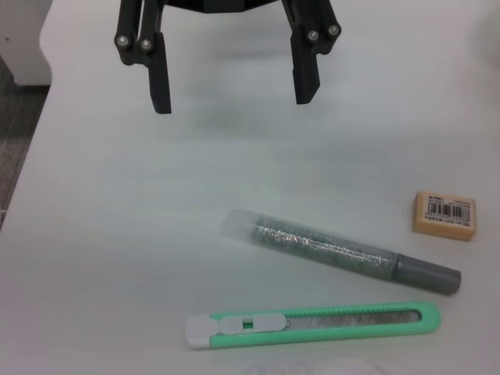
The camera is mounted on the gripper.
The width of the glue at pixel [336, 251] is 1.6 cm.
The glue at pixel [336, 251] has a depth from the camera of 25.9 cm.
